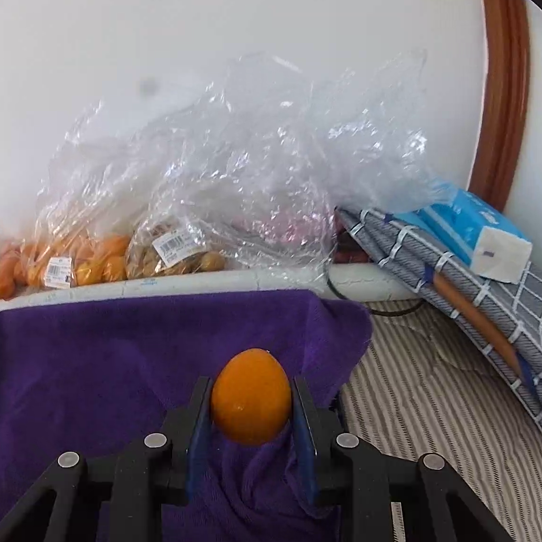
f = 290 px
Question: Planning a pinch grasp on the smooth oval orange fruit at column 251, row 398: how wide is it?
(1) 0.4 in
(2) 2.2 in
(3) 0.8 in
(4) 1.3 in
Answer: 4

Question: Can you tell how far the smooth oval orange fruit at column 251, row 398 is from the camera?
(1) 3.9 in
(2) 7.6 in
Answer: 1

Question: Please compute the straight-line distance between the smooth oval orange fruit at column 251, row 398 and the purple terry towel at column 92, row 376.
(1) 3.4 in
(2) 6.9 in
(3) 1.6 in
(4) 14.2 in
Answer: 2

